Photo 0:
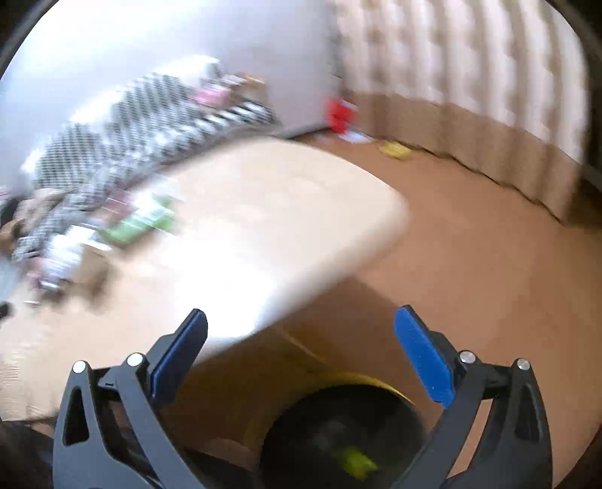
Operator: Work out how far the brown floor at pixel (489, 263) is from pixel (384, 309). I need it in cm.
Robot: 50.5
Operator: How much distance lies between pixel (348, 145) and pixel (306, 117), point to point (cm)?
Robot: 48.6
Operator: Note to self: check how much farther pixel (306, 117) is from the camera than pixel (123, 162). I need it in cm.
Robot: 107.7
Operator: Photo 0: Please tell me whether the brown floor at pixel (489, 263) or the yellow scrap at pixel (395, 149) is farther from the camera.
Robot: yellow scrap
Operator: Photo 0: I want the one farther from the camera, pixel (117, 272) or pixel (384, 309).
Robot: pixel (384, 309)
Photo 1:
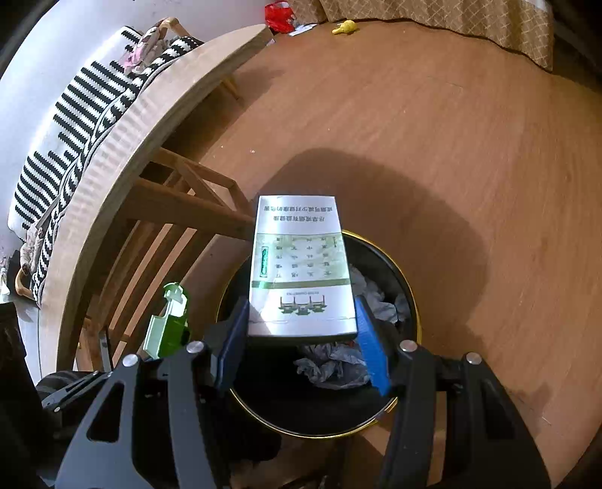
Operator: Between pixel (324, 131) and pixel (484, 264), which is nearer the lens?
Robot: pixel (484, 264)
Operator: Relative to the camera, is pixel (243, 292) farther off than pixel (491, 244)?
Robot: No.
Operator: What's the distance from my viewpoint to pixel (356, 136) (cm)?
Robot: 65.5
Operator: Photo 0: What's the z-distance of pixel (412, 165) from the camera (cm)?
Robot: 137.5
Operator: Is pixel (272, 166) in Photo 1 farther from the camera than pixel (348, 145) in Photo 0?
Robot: No.
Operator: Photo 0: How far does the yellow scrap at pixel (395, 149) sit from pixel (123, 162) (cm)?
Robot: 171.9
